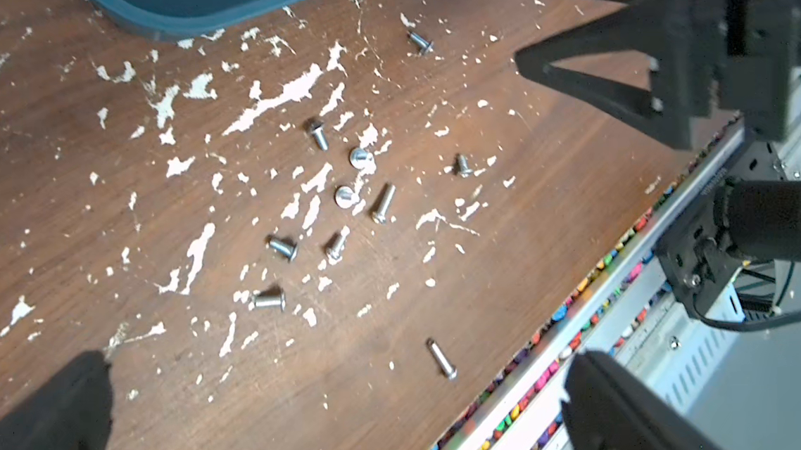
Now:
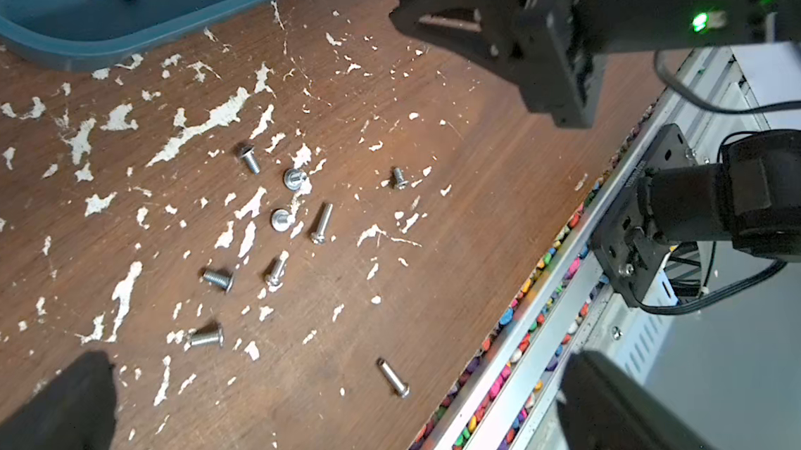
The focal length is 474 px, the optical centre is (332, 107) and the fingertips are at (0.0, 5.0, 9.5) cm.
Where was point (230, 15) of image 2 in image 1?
out of view
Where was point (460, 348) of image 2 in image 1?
[510, 338]
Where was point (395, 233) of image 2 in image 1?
[455, 219]
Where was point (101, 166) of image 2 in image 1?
[182, 132]
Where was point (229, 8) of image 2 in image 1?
out of view
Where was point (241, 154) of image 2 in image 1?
[311, 129]
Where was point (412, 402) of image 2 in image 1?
[457, 384]
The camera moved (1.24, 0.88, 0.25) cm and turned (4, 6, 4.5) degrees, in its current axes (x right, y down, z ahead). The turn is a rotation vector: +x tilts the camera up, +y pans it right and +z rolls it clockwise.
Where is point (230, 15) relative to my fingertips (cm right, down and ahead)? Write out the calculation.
In image 1: out of view, so can't triangulate
Depth by eye ≈ 21.7 cm
Right of the camera ≈ -4.7 cm
Down from the camera ≈ -4.0 cm
Offset = (right, down, depth) - fingertips = (-4.7, -4.0, 21.7) - (0.0, 5.0, 9.5) = (-4.7, -9.0, 12.2) cm
Between the fingers? no
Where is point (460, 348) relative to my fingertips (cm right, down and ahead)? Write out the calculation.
In image 1: (510, 338)
Lens distortion: small, but non-square pixels can throw off triangulation
Depth by eye ≈ 32.0 cm
Right of the camera ≈ 8.7 cm
Down from the camera ≈ 15.2 cm
Offset = (right, down, depth) - fingertips = (8.7, 15.2, 32.0) - (0.0, 5.0, 9.5) = (8.7, 10.2, 22.5) cm
Between the fingers? no
